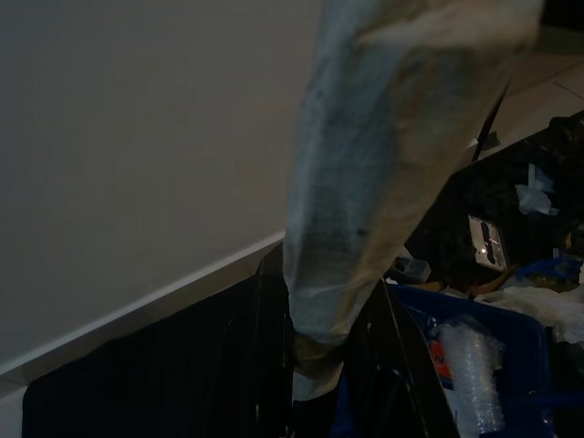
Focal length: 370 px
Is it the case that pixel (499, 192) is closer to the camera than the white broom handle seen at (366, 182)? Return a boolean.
false

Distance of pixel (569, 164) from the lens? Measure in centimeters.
approx. 73.1 centimeters

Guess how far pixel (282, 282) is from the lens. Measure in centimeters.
approx. 7.2 centimeters

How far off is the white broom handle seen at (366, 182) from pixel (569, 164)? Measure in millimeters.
approx. 875 millimeters

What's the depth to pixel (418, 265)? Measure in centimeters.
approx. 73.0 centimeters

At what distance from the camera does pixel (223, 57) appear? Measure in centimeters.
approx. 40.6 centimeters

